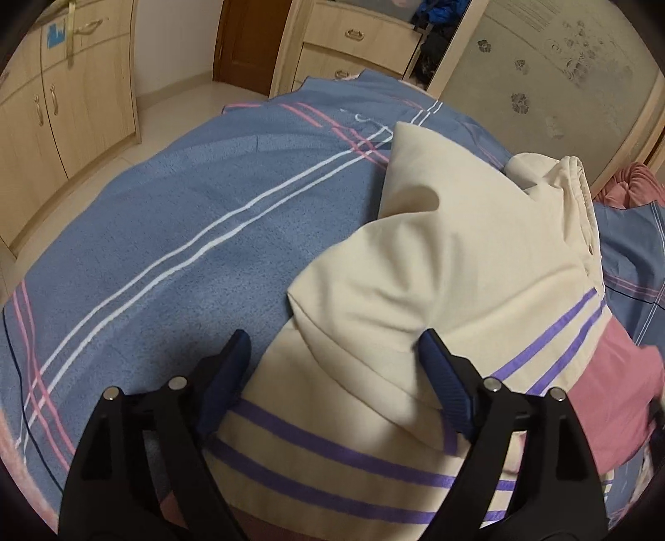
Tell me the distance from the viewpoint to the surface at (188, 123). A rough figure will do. 1.05 m
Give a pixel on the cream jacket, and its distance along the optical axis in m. (437, 271), 0.11 m
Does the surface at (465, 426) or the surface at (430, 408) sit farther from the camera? the surface at (430, 408)
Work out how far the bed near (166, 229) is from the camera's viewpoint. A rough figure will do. 0.14 m
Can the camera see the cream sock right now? no
